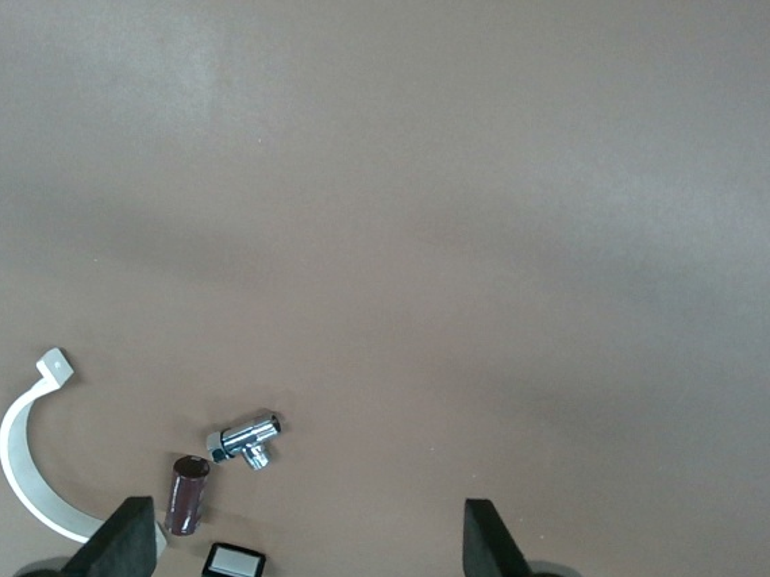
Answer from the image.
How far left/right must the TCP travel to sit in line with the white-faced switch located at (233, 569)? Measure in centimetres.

Left: 8.4 centimetres

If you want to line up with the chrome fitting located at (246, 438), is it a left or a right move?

Left

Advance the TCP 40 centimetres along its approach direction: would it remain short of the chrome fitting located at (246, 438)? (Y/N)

N

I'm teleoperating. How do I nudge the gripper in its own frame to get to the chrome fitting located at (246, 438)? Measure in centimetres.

Left: 6.5 centimetres, down: 4.4 centimetres and forward: 24.3 centimetres

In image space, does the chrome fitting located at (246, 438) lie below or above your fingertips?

Above

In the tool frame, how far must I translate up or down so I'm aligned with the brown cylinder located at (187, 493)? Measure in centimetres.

Down: 9.4 centimetres

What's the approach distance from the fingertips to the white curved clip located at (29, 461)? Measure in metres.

0.282 metres

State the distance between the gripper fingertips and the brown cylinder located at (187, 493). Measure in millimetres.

294 millimetres

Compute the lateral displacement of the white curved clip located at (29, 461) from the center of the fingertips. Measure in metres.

Left: 0.263 metres

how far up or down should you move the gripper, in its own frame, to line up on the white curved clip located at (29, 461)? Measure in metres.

Down: 0.077 metres

